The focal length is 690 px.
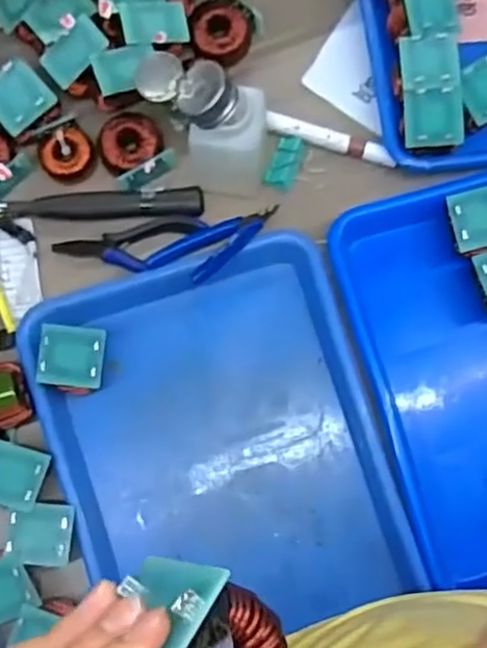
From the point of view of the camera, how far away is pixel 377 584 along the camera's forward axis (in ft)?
1.718

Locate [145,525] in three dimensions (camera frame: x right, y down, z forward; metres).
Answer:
(-0.079, 0.166, 0.545)

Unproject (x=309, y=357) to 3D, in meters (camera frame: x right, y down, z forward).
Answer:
(0.056, 0.032, 0.571)

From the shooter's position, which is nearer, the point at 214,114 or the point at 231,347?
the point at 214,114

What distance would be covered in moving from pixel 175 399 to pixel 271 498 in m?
0.115

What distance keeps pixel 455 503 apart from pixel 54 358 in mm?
335

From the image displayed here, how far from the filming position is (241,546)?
541 mm

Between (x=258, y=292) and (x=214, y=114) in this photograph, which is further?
(x=258, y=292)

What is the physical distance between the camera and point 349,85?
2.061 ft

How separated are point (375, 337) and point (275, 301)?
88mm

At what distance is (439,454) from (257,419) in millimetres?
152

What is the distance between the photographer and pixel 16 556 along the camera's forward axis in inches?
19.70

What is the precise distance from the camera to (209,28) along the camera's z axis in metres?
0.624

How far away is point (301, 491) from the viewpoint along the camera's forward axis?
0.546 m

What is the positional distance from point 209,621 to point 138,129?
1.611 ft

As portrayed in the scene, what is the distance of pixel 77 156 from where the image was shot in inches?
23.68

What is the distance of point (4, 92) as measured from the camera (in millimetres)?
585

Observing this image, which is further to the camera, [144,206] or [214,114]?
[144,206]

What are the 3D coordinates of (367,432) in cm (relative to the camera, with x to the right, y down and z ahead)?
(9.9, 8.9, 53.6)

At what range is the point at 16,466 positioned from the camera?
51.4cm

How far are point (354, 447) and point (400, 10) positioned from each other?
1.185 ft
